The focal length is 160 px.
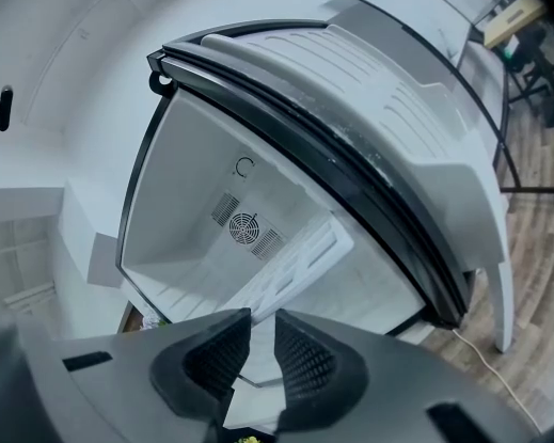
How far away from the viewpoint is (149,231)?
272 millimetres

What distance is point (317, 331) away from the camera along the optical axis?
0.238ft

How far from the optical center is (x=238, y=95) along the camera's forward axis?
0.101m

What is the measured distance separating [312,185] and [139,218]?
28.6 cm

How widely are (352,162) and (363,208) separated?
0.035 meters

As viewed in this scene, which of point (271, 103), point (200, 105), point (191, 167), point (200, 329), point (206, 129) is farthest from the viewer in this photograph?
point (191, 167)

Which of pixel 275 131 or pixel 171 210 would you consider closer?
pixel 275 131

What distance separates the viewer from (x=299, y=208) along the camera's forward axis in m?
0.360

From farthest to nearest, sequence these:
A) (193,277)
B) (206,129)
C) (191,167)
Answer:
(193,277)
(191,167)
(206,129)

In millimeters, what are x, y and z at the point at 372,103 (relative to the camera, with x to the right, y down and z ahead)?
(108, -132, 149)

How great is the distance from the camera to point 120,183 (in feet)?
1.929

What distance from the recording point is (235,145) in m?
0.323

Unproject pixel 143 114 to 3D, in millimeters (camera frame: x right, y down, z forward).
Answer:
(-567, -486, 502)

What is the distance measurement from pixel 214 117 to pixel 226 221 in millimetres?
275

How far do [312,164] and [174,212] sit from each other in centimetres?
31.5

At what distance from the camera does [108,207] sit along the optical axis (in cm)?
59.0

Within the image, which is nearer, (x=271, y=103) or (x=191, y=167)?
(x=271, y=103)

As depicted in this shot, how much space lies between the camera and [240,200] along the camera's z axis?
14.86 inches

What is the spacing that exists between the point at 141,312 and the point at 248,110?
1.080 m

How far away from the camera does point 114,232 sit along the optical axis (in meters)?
0.536

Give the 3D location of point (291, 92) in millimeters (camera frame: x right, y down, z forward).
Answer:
(12, -90, 97)

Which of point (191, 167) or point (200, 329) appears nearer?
point (200, 329)

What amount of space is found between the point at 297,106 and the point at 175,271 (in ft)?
1.359
